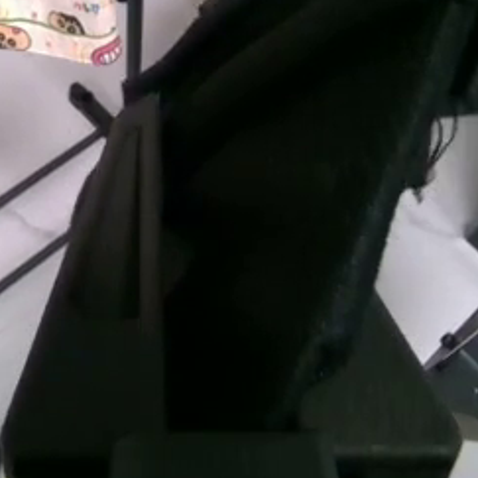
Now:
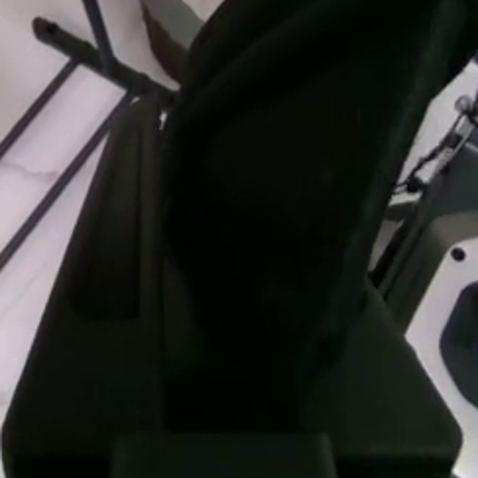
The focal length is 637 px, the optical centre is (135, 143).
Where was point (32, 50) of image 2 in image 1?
[63, 111]
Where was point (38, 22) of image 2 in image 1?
[75, 88]
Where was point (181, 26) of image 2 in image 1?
hidden
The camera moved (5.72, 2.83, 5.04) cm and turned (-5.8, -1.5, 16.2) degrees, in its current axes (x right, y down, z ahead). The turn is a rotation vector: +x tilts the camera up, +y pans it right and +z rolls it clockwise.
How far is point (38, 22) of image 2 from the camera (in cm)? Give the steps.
Same point in image 1: (75, 88)
Lens distortion: small
Corrected for the turn = (75, 88) rotated by (5.8, 1.5, -16.2) degrees = (69, 40)
Shift in x = 69 - 38 = 31 px
Pixels from centre = 69 - 135 = -66 px
Depth = (focal length × move right - pixels from centre × move ahead) / shift = (637 × 5.72 - (-66) × 5.04) / 31 = (3643.64 - (-332.64)) / 31 = 3976.28 / 31 = 128.3 cm
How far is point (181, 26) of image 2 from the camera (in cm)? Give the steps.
Same point in image 1: hidden, so can't triangulate
Estimated depth ≈ 96.1 cm
